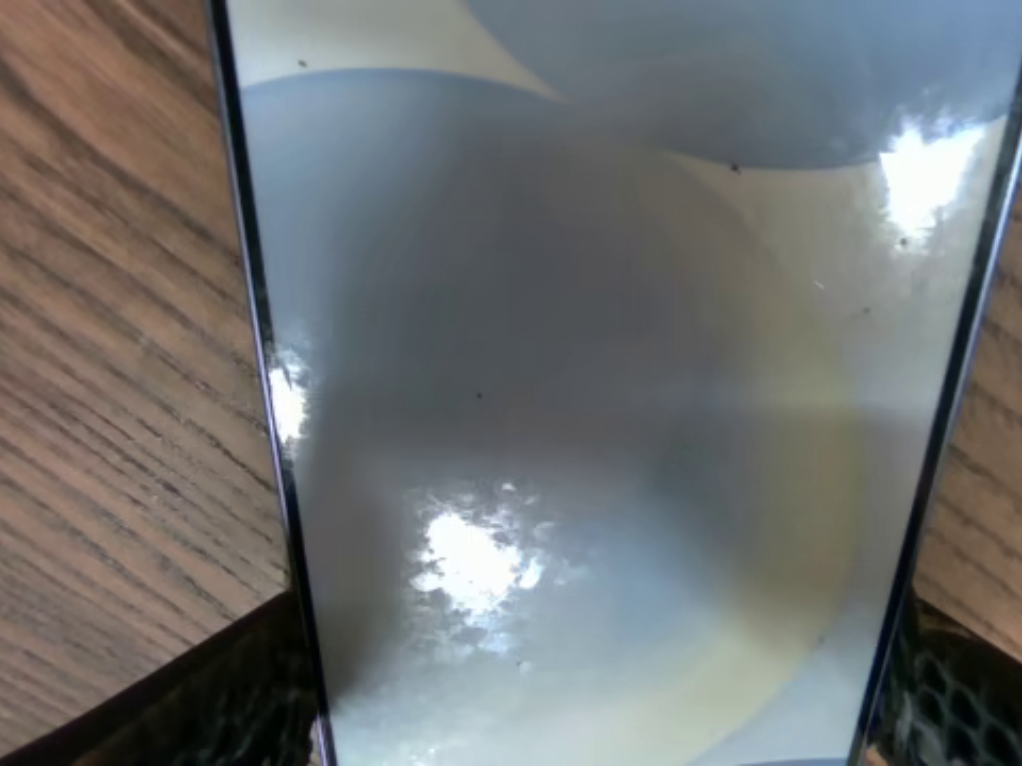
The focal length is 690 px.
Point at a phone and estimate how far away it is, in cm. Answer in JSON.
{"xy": [605, 426], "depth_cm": 7.6}
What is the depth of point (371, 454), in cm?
7.6
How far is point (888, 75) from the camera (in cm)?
6.5
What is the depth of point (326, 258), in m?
0.068
